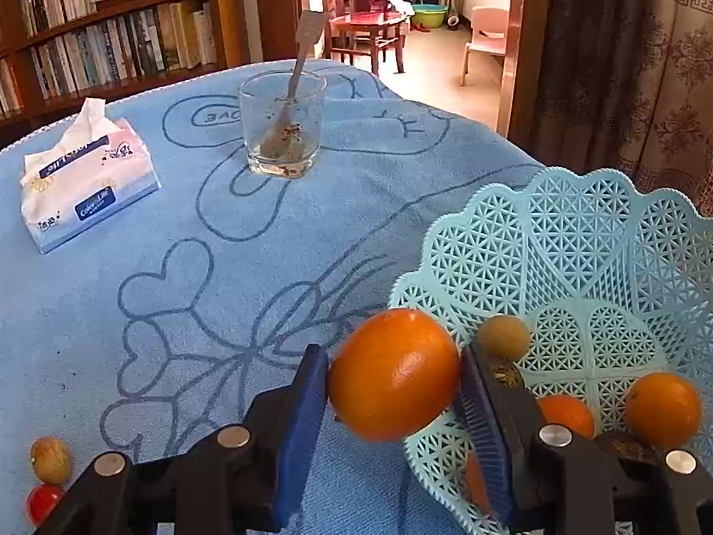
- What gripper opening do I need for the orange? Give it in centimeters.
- 4.0 centimetres
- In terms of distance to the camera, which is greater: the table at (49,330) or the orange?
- The table
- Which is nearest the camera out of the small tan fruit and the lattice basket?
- The small tan fruit
